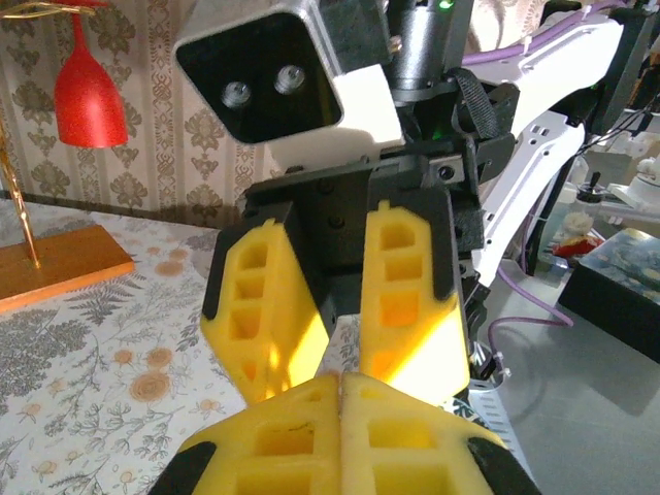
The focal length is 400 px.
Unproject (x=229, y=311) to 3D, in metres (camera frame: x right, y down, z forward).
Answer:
(-0.032, 0.019, 0.122)

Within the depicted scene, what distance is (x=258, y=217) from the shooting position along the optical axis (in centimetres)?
14.7

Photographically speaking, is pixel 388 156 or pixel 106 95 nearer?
pixel 388 156

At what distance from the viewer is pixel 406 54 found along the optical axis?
7.22 inches

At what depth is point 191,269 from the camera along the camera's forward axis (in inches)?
24.23

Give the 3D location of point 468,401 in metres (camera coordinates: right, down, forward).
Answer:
(0.158, 0.180, 0.468)

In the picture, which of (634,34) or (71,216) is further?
(71,216)

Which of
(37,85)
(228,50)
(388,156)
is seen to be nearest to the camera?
(228,50)

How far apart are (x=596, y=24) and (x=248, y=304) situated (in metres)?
0.41

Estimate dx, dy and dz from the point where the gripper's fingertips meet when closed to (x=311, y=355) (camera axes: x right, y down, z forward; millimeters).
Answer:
(-9, 4, 49)

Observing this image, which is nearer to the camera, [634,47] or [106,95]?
[634,47]

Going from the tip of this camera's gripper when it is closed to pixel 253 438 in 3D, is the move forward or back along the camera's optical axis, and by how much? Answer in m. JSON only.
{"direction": "back", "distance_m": 0.026}

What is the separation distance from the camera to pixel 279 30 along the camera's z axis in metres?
0.10

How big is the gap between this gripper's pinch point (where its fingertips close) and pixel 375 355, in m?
0.01

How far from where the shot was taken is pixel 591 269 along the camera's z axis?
64.6 centimetres

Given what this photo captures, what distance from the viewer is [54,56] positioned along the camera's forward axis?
2.076ft

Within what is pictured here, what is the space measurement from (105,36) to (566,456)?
2.780 ft

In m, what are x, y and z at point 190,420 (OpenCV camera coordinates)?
(-0.146, 0.175, 0.405)

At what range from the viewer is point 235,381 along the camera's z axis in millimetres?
109

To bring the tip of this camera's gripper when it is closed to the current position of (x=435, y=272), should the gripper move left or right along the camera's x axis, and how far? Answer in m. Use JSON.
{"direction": "right", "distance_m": 0.026}

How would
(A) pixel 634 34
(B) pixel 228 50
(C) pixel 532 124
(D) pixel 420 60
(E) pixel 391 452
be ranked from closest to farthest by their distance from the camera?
(E) pixel 391 452, (B) pixel 228 50, (D) pixel 420 60, (A) pixel 634 34, (C) pixel 532 124

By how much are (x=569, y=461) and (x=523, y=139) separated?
13.94 inches

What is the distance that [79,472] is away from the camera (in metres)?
0.35

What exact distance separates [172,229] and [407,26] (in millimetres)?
614

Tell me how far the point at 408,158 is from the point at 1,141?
0.53m

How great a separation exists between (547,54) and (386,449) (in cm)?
36.3

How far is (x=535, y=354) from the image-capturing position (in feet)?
1.90
